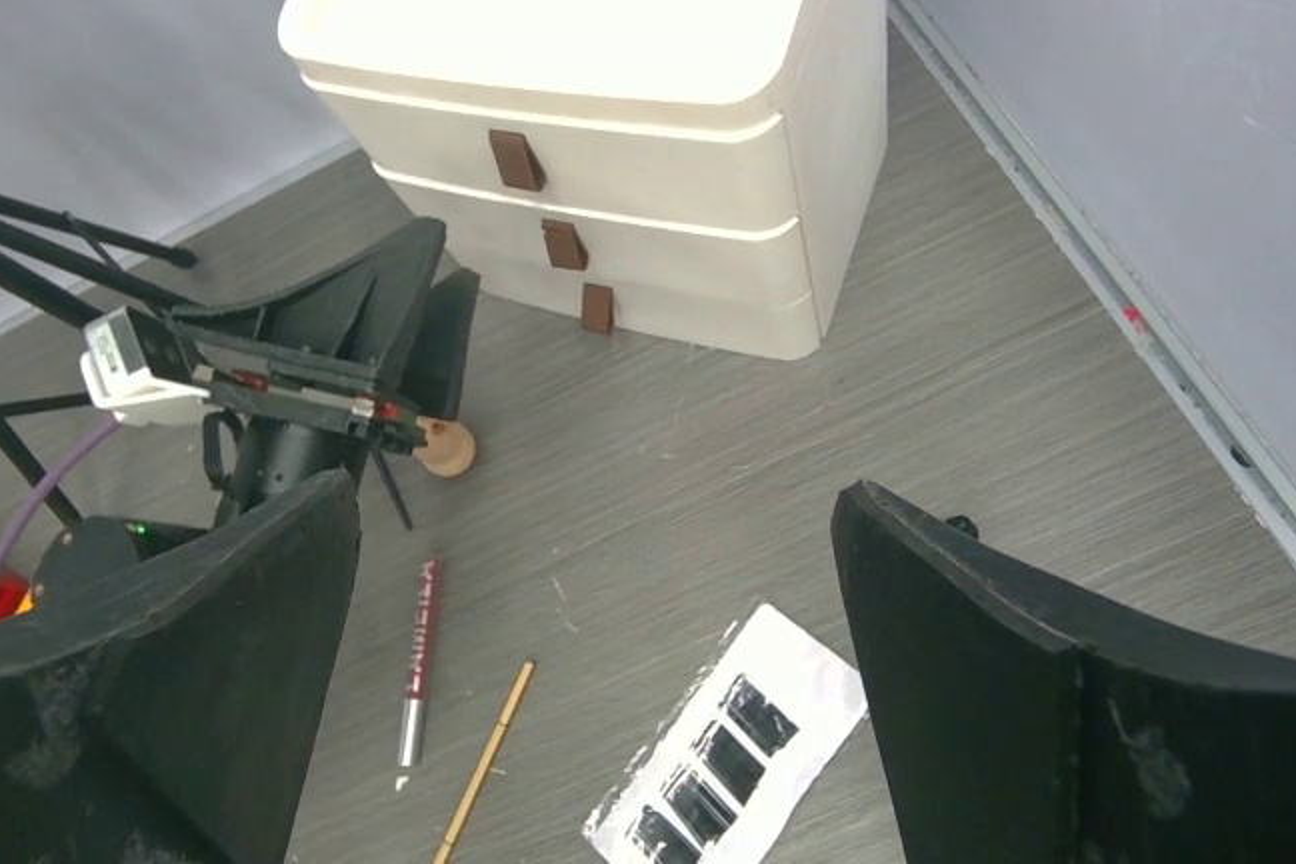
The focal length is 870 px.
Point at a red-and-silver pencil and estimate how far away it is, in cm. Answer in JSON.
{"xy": [435, 565], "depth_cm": 57.6}
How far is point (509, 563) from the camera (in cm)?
56.9
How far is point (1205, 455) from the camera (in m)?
0.475
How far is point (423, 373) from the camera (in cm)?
44.0
